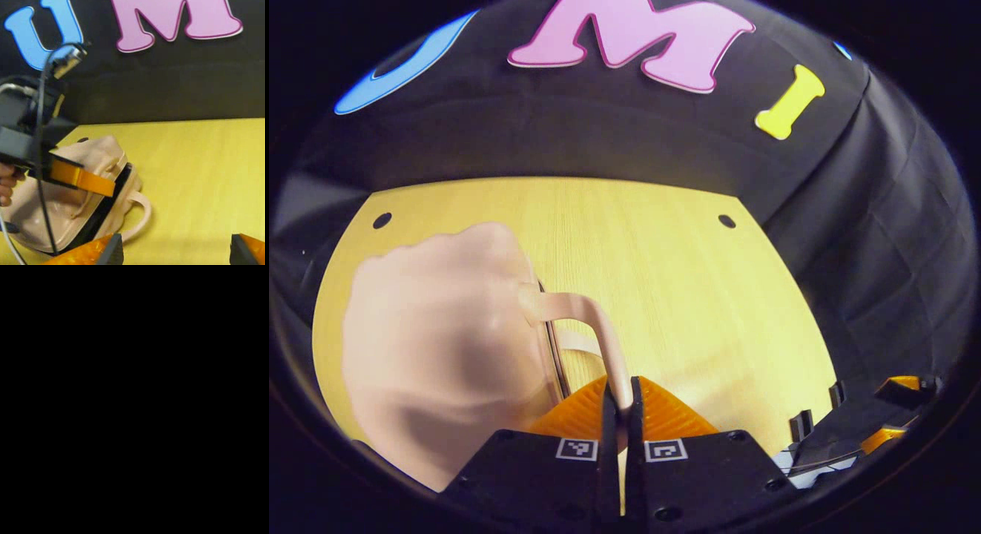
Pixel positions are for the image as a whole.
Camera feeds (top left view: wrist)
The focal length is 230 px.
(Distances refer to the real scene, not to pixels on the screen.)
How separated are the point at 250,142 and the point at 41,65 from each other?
783mm

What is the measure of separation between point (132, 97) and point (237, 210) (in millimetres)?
554

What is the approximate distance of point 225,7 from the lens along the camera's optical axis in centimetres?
46.8

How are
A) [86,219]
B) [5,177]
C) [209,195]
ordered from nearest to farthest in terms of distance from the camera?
[5,177] → [86,219] → [209,195]

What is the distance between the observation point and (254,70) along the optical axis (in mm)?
559

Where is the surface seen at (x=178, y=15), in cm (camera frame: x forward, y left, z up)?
(53.2, -11.1, 36.2)

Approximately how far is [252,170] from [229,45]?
0.383 m

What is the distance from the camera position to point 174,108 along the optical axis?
77.2 cm

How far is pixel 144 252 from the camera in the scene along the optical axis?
1.278 feet

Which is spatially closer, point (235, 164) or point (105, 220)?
point (105, 220)

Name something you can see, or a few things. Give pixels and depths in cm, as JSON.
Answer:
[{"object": "suitcase", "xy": [72, 201], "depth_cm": 36.8}]

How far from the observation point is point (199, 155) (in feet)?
1.997

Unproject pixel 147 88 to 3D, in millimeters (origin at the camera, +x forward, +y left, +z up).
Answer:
(751, -46, 167)

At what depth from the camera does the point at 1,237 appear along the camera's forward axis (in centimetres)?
52.1

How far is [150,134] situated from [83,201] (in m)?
0.473

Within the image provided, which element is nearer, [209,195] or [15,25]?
[209,195]

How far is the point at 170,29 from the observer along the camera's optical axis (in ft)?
1.863

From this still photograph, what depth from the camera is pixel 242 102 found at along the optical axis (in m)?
0.650
